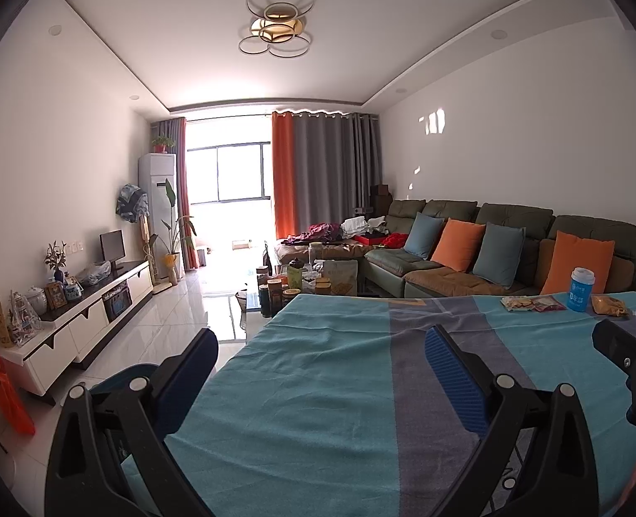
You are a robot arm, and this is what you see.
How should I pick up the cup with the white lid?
Grip it gently around the sides and keep it upright, in case there is liquid inside.

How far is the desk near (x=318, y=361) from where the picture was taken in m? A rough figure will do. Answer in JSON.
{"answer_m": 0.3}

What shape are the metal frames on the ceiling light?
Round rings

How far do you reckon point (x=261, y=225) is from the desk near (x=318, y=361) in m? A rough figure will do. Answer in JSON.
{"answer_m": 4.0}

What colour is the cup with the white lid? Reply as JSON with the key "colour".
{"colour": "blue"}

